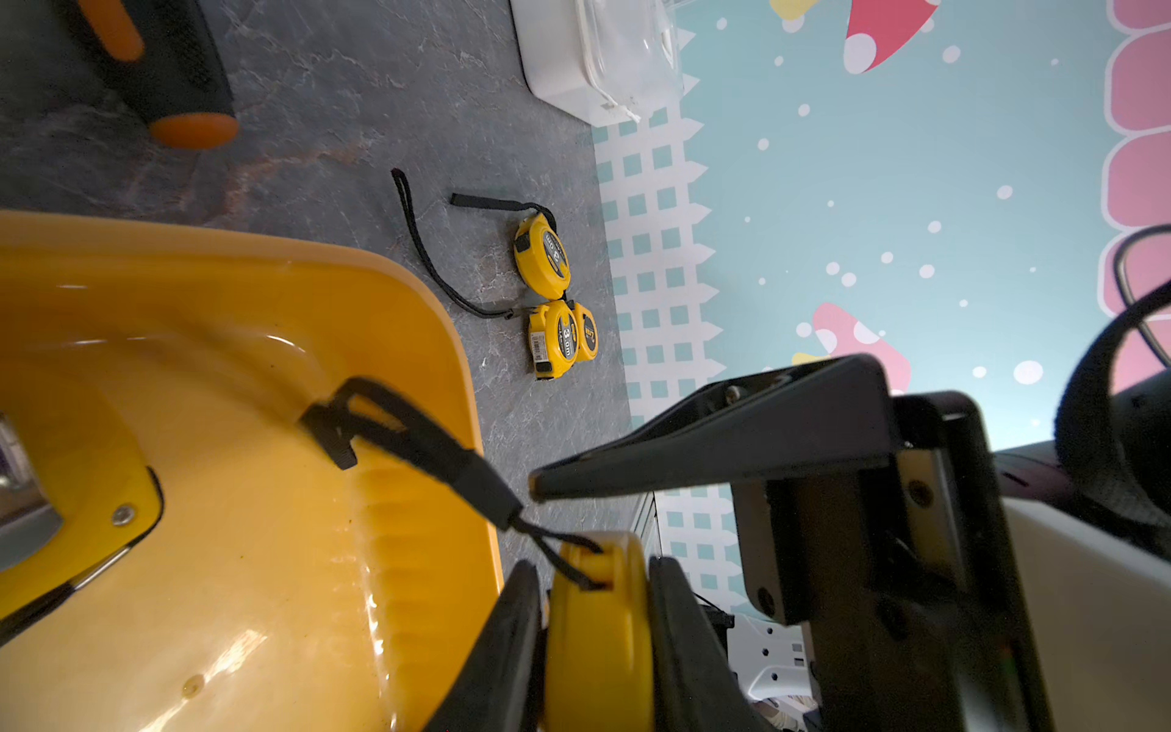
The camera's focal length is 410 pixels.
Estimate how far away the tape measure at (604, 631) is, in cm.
7.6
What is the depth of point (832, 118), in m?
0.575
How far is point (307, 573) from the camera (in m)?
0.167
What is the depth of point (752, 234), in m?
0.632
